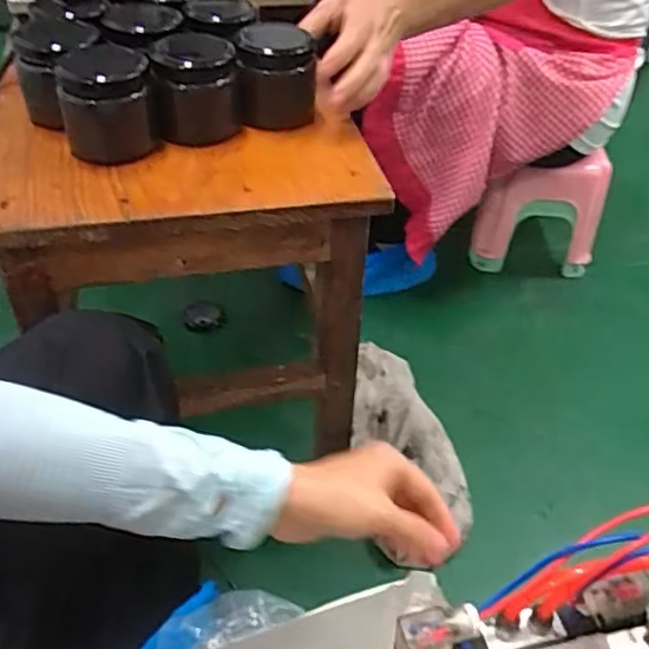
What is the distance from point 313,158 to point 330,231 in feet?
0.19

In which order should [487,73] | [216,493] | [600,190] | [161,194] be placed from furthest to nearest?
[600,190] → [487,73] → [161,194] → [216,493]

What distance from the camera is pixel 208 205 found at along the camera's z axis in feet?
1.54

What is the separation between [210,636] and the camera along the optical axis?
599mm

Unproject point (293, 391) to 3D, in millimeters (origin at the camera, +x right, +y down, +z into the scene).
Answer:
(-29, 63, 639)

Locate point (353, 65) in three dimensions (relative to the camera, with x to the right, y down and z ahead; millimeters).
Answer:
(22, -201, 525)

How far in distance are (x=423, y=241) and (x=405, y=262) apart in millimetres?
55

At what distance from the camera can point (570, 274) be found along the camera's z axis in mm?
1173

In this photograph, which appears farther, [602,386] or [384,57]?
[602,386]

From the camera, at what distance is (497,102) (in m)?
0.90

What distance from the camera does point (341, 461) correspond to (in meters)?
0.43

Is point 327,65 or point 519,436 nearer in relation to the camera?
point 327,65

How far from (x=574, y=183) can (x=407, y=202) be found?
0.884ft

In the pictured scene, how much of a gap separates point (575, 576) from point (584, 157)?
781 millimetres

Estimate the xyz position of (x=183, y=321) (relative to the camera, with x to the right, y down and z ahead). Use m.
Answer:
(-0.215, -0.004, 1.032)

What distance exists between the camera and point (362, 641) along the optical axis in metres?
0.61

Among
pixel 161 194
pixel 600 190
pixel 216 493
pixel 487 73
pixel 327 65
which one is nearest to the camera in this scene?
pixel 216 493

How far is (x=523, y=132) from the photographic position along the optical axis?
915 millimetres

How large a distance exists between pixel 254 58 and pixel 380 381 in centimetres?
53.4

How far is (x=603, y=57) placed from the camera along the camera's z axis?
2.896 ft

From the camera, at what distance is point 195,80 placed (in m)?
0.49

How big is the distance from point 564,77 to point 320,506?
2.374 ft

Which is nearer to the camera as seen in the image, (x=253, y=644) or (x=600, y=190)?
(x=253, y=644)
